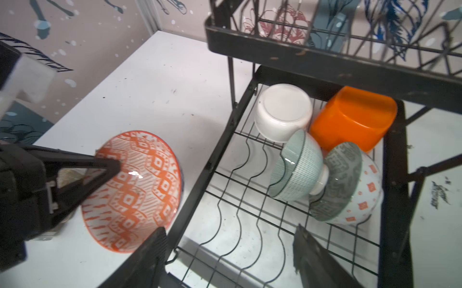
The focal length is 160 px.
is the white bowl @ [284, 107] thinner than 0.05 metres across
No.
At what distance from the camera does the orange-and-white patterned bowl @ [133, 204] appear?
0.206 metres.
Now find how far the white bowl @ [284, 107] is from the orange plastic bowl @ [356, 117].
0.109 metres.
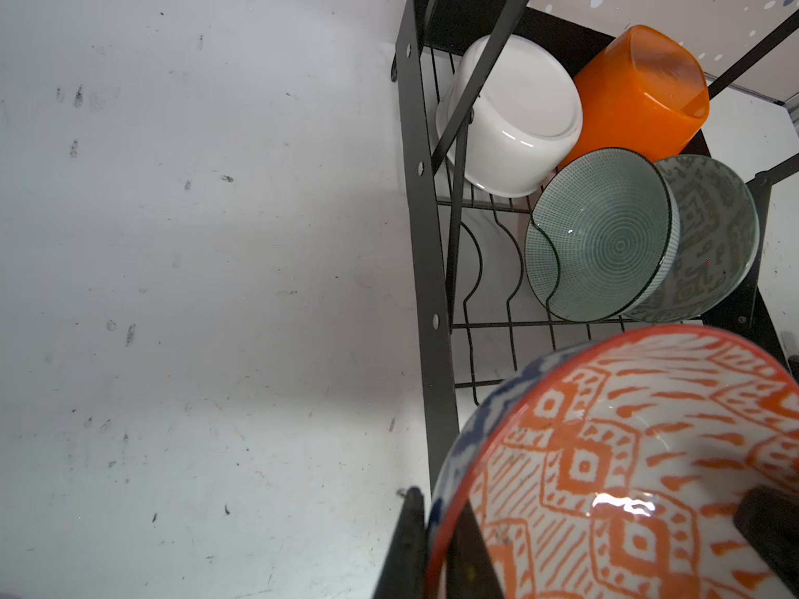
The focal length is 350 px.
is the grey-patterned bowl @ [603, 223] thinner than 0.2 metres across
Yes.
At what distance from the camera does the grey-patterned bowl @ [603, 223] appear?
0.246 metres.
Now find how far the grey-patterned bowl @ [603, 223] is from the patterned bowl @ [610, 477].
0.173 metres.
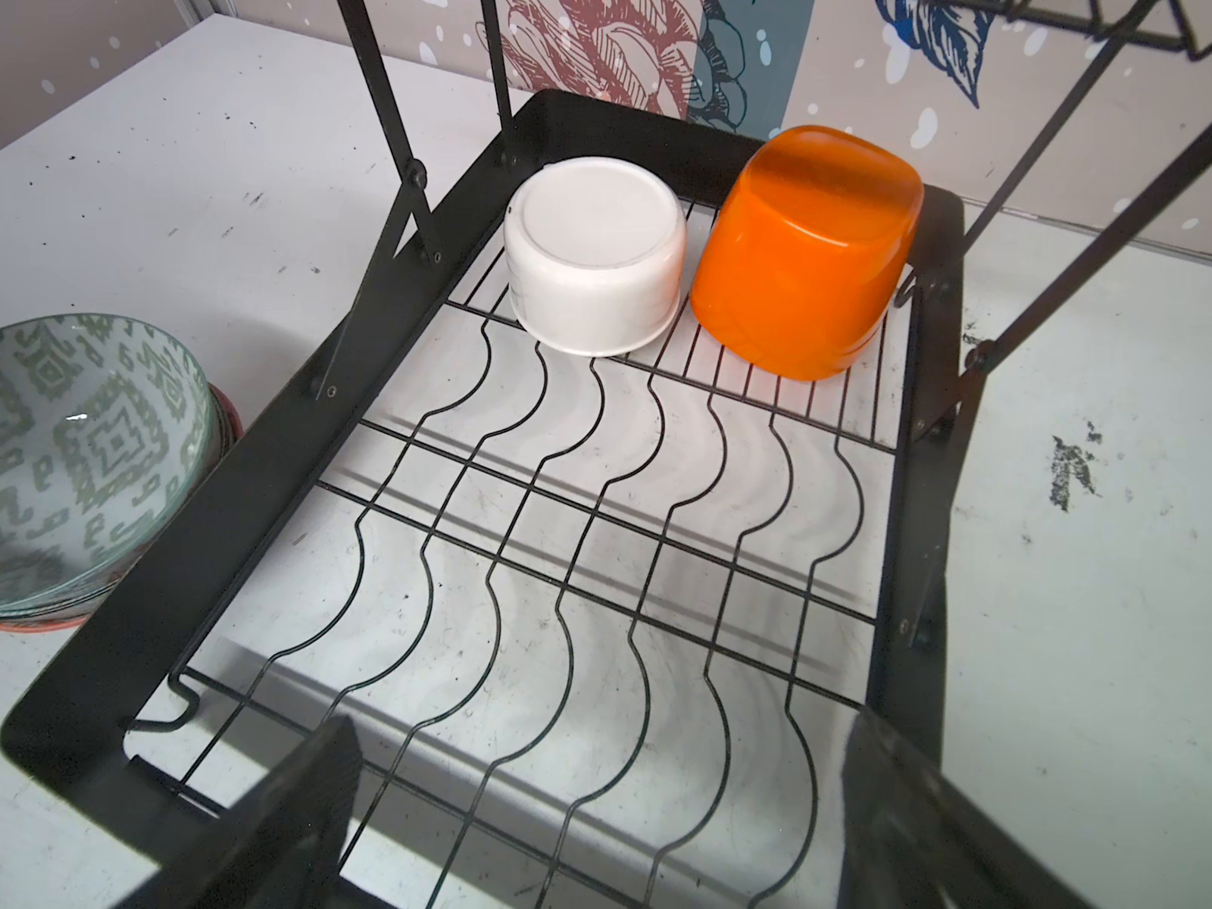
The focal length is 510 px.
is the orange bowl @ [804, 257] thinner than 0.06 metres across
No.
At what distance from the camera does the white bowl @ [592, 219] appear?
0.277 metres.
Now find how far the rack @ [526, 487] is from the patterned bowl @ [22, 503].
0.223 metres.
